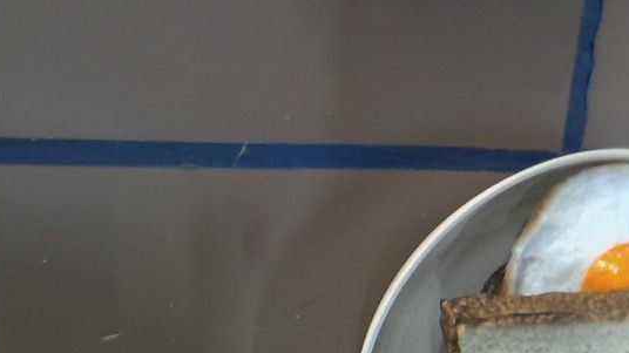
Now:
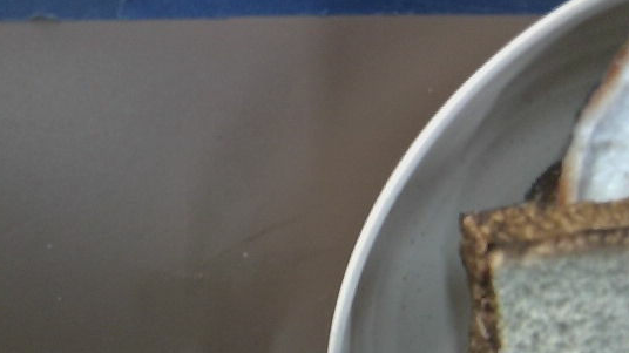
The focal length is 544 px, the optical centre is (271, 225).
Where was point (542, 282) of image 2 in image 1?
[489, 343]
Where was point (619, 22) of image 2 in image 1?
[540, 186]
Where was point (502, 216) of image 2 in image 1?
[466, 302]
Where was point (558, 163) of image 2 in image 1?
[503, 267]
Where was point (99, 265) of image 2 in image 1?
[201, 320]
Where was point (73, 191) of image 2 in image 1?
[191, 272]
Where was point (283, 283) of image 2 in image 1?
[320, 337]
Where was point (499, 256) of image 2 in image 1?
[462, 326]
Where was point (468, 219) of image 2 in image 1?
[445, 303]
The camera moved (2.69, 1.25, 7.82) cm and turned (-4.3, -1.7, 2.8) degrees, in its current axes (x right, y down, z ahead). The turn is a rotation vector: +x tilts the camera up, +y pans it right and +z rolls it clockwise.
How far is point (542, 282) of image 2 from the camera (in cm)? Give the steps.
Match in image 1: (489, 343)
Lens distortion: small
Corrected for the turn = (489, 343) rotated by (4.3, 1.7, -2.8) degrees = (510, 291)
Disparity in x = 510 - 542 = -32 px
Pixels from centre = 510 - 271 = 239 px
Depth = (focal length * move right - pixels from centre * move ahead) / disparity = (544 * 2.69 - 239 * 7.82) / (-32) = (1463.36 - 1868.98) / (-32) = -405.62 / (-32) = 12.7 cm
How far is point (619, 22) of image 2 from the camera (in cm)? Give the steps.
Match in image 1: (540, 186)
Lens distortion: small
Corrected for the turn = (540, 186) rotated by (4.3, 1.7, -2.8) degrees = (560, 130)
Disparity in y = 130 - 22 = 108 px
Pixels from centre = 130 - 225 = -95 px
Depth = (focal length * move down - pixels from centre * move ahead) / disparity = (544 * 1.25 - (-95) * 7.82) / 108 = (680 - (-742.9)) / 108 = 1422.9 / 108 = 13.2 cm
